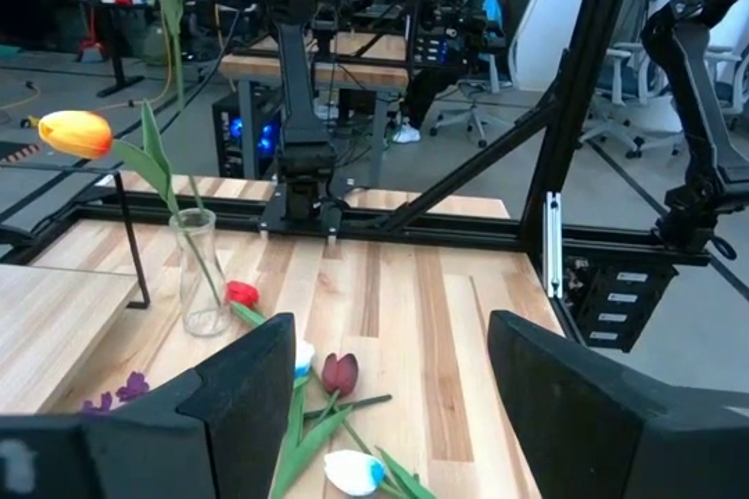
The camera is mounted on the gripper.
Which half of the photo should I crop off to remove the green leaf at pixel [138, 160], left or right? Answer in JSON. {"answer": "left"}
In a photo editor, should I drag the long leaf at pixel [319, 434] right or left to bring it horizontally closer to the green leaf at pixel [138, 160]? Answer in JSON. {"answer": "left"}
